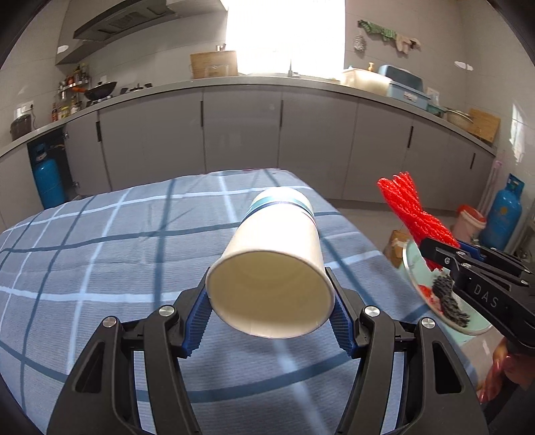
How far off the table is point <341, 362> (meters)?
Relative to the table, the height of point <341, 362> is 0.000 m.
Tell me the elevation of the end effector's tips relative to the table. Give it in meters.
To bring its tips level with the table, the hand must descend 0.068 m.
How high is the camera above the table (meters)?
The lens's height over the table is 0.170 m.
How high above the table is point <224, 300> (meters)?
Measured up from the table, point <224, 300> is at 0.081 m.
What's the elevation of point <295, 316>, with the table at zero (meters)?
Measured up from the table, point <295, 316> is at 0.075 m.
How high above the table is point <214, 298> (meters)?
Measured up from the table, point <214, 298> is at 0.085 m.
